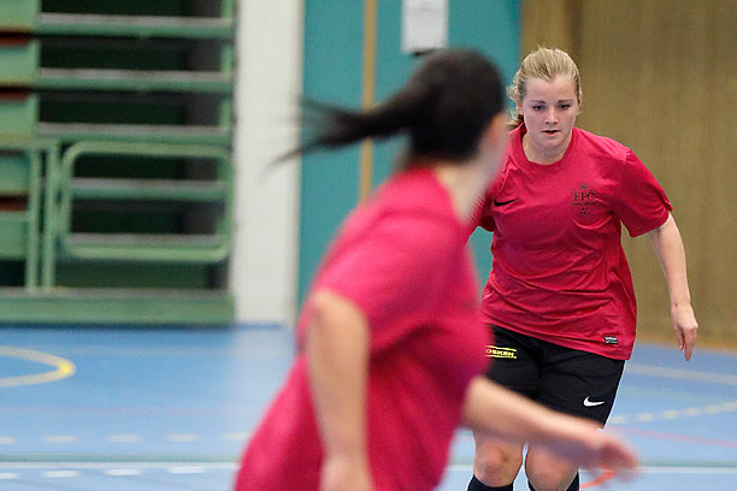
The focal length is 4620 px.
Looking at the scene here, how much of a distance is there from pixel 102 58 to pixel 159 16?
557 millimetres

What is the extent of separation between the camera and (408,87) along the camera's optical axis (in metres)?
8.24

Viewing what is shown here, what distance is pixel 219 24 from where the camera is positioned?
34.8m

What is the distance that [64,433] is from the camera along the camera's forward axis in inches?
928

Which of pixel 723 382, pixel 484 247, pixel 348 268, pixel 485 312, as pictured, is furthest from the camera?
pixel 484 247

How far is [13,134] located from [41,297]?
4.11ft

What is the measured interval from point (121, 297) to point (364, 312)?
26.7 m

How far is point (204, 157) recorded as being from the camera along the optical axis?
35.3 metres

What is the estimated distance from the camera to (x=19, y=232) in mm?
33980

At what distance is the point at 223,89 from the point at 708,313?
402 cm

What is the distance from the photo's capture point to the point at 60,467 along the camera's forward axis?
21.4m

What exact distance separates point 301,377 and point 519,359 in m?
7.28

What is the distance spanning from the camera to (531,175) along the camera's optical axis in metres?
15.0

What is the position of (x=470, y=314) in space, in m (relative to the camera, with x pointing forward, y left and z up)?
(8.13, -0.18, -0.12)

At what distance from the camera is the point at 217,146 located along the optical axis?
34.8 meters

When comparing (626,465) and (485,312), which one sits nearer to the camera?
(626,465)

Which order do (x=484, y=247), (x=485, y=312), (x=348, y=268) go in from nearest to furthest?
(x=348, y=268)
(x=485, y=312)
(x=484, y=247)

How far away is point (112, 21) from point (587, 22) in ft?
13.0

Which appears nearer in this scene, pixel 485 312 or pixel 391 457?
pixel 391 457

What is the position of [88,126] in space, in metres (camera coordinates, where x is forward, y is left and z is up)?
(35.22, 2.13, 0.90)

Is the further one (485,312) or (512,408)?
(485,312)

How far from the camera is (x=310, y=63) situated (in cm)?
3553

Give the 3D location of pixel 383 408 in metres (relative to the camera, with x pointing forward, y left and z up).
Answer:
(7.90, -0.03, -0.28)
